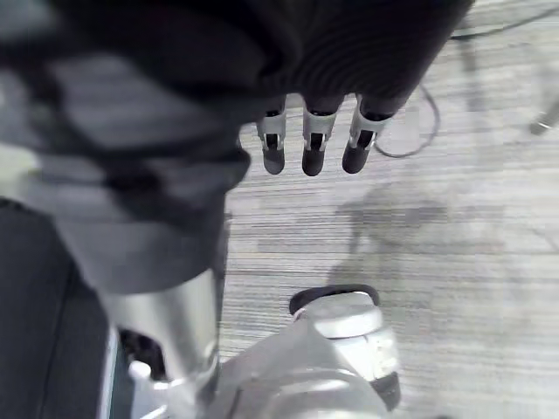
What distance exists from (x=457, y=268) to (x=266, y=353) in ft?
1.605

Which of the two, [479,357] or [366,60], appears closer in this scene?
[366,60]

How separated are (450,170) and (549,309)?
31.8 cm

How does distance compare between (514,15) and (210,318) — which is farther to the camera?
(514,15)

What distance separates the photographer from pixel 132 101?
0.049 m

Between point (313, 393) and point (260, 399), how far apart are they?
37 mm

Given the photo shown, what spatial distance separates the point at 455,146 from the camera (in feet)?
1.922

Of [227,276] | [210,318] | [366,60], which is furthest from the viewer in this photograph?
[227,276]

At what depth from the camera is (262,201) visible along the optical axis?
0.686 metres

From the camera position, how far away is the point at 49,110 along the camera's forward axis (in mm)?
49

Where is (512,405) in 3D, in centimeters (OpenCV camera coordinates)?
(42.6, 33.0, 45.4)

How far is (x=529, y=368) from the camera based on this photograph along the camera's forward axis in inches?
18.21

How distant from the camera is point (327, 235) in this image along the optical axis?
62.1cm

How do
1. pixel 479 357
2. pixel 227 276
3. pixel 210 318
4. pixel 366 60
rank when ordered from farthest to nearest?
1. pixel 227 276
2. pixel 479 357
3. pixel 210 318
4. pixel 366 60

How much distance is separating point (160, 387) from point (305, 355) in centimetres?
15.1

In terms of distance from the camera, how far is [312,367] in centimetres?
20.6

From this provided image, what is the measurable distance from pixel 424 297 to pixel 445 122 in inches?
15.56

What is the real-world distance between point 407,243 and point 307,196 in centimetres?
24.6

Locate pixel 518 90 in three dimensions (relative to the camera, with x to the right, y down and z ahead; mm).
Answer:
(544, -287, 572)

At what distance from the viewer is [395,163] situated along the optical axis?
2.026ft

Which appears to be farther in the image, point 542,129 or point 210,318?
point 542,129

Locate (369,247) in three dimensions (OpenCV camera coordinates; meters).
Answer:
(0.216, 0.062, 0.589)

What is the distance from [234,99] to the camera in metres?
0.058
